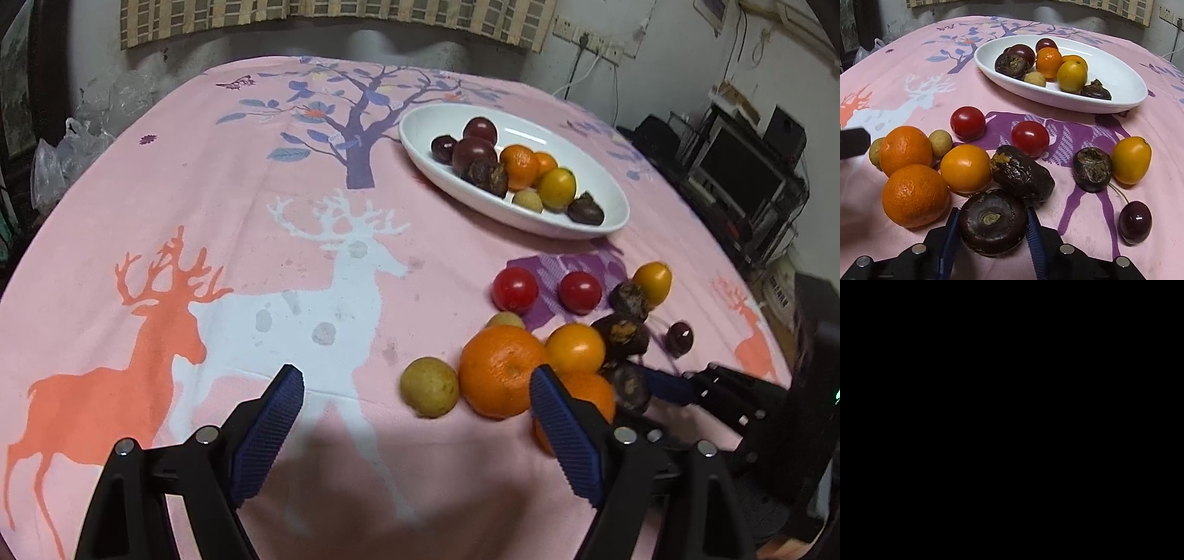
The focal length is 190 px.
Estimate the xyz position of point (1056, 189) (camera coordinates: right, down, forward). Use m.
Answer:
(0.034, 0.037, 0.139)

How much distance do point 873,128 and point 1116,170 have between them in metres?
0.258

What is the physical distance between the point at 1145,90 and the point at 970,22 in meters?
0.591

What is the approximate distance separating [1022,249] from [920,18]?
1.497 meters

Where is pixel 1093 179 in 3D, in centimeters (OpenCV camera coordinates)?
(6.1, 2.8, 13.3)

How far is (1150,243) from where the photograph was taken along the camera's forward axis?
10.3 cm

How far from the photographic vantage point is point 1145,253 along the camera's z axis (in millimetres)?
98

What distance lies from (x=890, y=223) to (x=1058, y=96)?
175 mm

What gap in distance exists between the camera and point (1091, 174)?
0.441 feet

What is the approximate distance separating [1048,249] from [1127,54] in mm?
557

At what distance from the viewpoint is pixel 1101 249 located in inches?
4.16

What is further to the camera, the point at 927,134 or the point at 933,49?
the point at 933,49

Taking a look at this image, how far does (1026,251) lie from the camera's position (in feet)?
0.346

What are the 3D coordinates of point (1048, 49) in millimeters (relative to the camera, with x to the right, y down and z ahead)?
(50, -120, 235)

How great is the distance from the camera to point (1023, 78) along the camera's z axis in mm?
231

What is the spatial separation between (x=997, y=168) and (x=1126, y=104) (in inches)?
5.98

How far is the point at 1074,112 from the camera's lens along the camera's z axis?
210mm

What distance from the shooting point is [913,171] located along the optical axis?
0.105 metres

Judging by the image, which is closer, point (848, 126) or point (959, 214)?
point (959, 214)

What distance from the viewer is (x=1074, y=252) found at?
0.068 meters

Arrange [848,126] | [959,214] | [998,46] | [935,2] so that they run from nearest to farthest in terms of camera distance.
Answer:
[959,214], [848,126], [998,46], [935,2]

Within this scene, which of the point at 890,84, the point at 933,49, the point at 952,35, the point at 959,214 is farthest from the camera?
the point at 952,35
